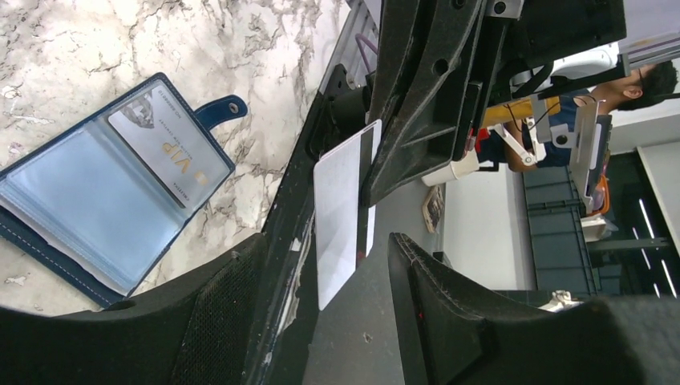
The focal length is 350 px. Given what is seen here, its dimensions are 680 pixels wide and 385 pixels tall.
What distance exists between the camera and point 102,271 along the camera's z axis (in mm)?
220

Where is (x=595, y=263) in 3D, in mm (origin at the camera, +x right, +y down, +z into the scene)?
(1672, 441, 2282)

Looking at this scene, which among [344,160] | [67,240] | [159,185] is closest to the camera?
[344,160]

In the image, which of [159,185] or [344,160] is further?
[159,185]

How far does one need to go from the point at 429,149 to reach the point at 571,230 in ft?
8.05

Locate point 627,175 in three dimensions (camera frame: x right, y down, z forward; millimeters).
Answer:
(2145, -164, 2595)

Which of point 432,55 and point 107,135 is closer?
point 432,55

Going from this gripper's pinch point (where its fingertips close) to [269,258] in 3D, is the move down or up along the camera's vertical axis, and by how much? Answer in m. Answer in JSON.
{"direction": "down", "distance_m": 0.047}

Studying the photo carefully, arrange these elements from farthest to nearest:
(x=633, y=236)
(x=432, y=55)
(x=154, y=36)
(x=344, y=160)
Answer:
(x=633, y=236) → (x=154, y=36) → (x=432, y=55) → (x=344, y=160)

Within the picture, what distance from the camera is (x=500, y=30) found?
19.3 centimetres

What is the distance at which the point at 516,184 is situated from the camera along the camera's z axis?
2585 mm

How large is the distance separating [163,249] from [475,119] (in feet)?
0.78

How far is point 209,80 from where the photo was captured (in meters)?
0.33

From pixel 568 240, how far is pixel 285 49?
2350 millimetres

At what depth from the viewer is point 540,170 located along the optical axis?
99.21 inches

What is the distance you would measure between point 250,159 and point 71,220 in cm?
17.9

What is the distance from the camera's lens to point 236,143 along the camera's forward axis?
13.82 inches

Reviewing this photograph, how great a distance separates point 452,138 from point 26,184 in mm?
249

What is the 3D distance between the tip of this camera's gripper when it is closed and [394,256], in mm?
30

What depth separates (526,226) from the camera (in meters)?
2.37

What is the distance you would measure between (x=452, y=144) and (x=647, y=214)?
3.00m

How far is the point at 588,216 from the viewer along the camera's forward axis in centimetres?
232.3

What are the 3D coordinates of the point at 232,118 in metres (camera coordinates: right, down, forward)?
(-0.102, -0.072, 0.317)

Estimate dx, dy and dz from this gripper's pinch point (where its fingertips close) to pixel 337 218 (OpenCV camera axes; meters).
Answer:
(0.004, -0.008, 0.016)

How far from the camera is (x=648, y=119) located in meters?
2.47

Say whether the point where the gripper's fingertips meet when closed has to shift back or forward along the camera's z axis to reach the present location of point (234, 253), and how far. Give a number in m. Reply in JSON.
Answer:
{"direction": "back", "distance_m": 0.034}
